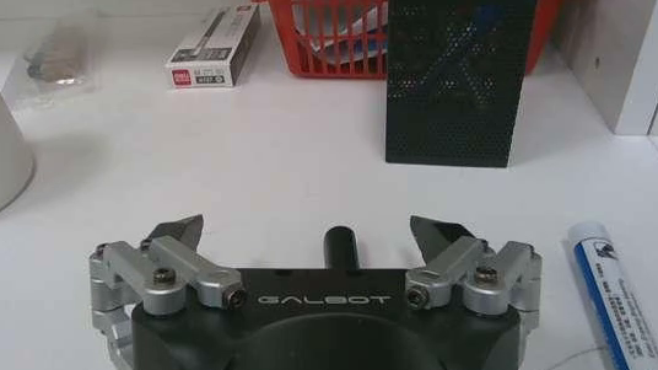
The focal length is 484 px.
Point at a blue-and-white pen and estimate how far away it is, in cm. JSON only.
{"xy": [621, 310], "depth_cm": 18.8}
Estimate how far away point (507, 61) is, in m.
0.25
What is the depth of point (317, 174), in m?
0.30
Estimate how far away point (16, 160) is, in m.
0.31
